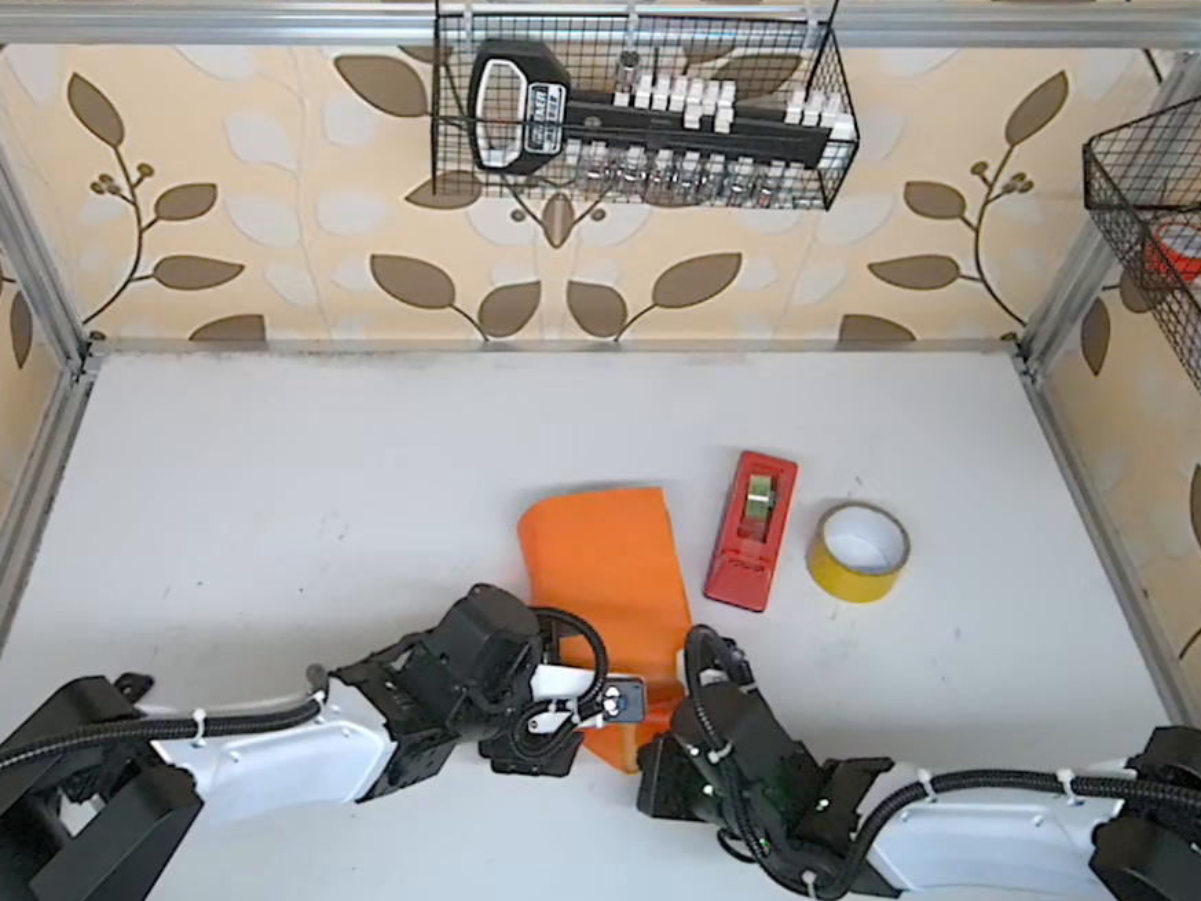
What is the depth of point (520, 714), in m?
0.766
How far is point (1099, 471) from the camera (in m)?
1.161
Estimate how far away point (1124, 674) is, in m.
0.967
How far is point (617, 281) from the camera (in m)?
1.194
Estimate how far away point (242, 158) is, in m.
1.061
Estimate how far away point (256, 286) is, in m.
1.192
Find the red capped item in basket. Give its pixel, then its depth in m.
(1175, 248), 0.891 m
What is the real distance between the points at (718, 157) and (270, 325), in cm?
60.9
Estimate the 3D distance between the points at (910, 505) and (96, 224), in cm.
94.2
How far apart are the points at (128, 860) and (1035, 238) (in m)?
1.116
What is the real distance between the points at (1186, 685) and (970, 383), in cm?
39.2
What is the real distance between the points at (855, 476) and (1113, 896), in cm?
67.2
